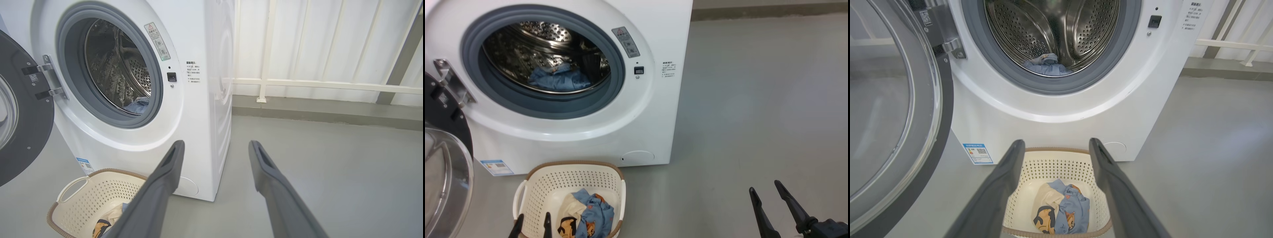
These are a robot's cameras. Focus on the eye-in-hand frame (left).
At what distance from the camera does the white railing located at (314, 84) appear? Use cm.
99.4cm
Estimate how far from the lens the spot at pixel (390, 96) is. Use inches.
40.9in
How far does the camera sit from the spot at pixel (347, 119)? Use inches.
37.7in
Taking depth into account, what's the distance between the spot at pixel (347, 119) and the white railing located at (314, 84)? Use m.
0.292m
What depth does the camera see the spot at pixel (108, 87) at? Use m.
0.587m
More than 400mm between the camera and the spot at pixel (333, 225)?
yes
